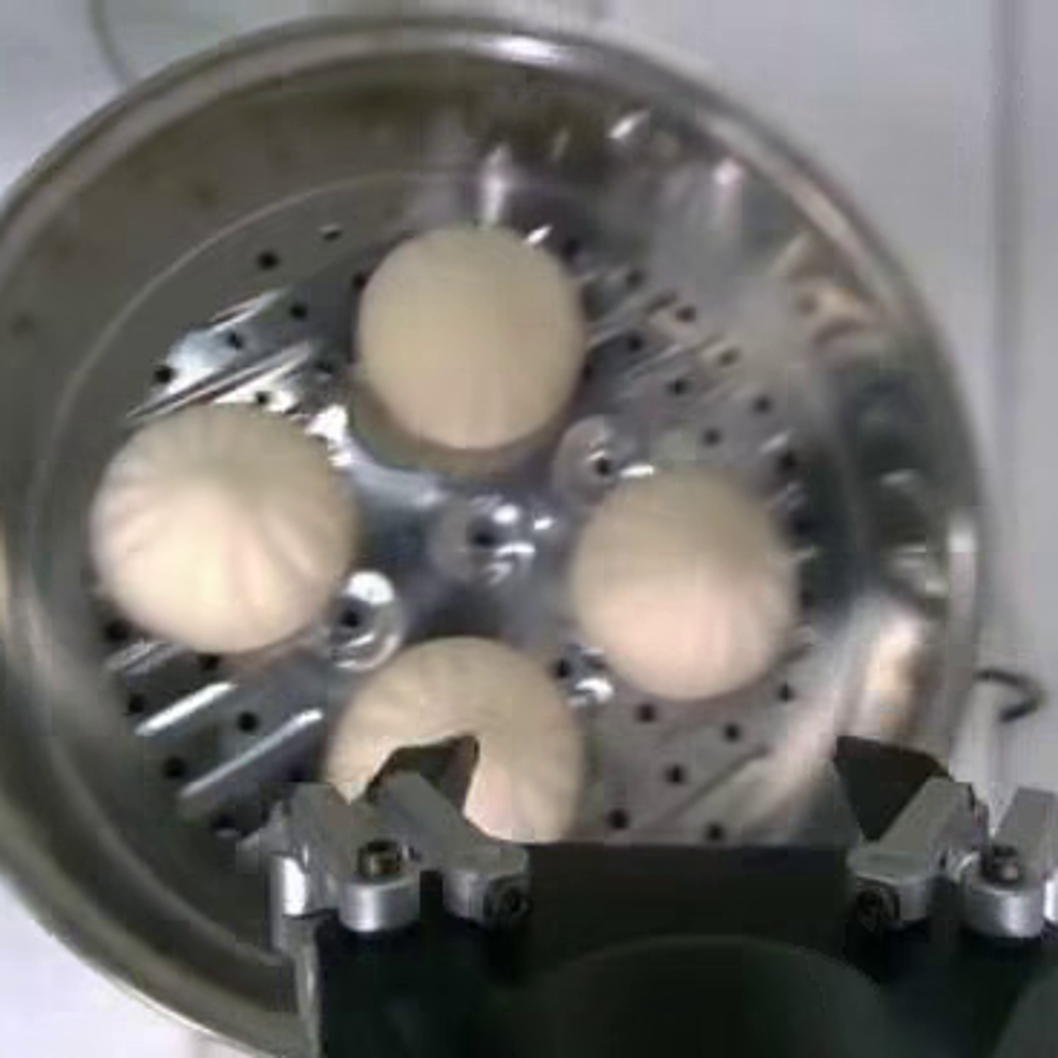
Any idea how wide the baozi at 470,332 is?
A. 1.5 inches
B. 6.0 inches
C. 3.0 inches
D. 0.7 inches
C
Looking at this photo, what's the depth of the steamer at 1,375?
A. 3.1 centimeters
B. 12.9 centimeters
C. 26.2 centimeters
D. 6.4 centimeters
C
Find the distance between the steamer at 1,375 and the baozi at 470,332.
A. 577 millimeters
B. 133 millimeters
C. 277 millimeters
B
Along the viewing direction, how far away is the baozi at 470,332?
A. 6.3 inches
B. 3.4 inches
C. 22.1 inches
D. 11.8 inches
D
